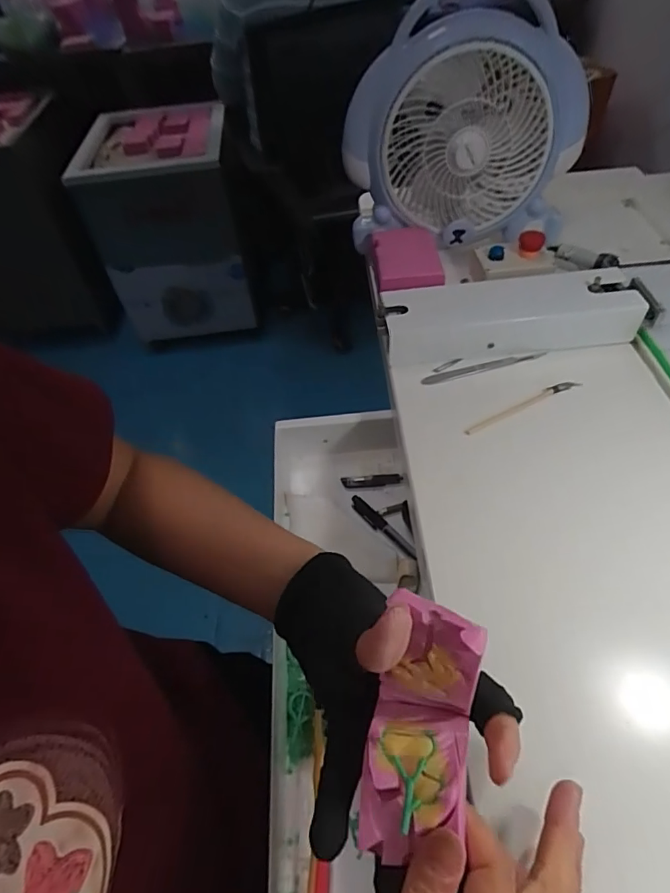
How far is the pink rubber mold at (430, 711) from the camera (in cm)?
22.8
